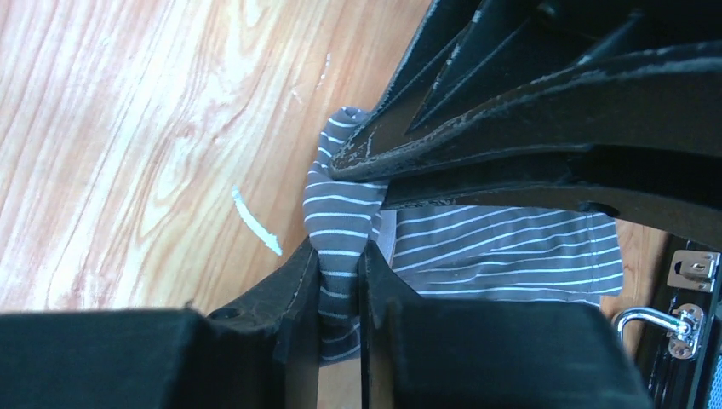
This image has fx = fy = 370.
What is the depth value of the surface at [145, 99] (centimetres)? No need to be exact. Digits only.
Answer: 14
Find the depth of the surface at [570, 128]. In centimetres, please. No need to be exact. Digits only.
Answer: 7
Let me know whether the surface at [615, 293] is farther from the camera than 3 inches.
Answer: yes
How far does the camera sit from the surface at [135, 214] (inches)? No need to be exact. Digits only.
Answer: 5
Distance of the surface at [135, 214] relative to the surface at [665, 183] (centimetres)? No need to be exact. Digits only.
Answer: 16
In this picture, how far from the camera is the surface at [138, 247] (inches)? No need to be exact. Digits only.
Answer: 5
